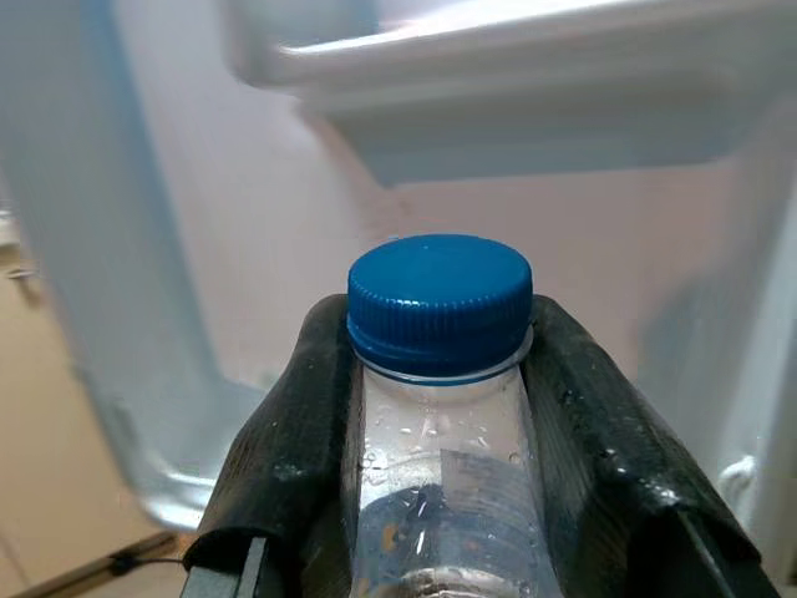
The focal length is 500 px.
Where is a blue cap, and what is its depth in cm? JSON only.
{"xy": [438, 302], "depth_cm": 6.8}
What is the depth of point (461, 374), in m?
0.072
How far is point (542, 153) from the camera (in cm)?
19.8
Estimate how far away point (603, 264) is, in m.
0.209
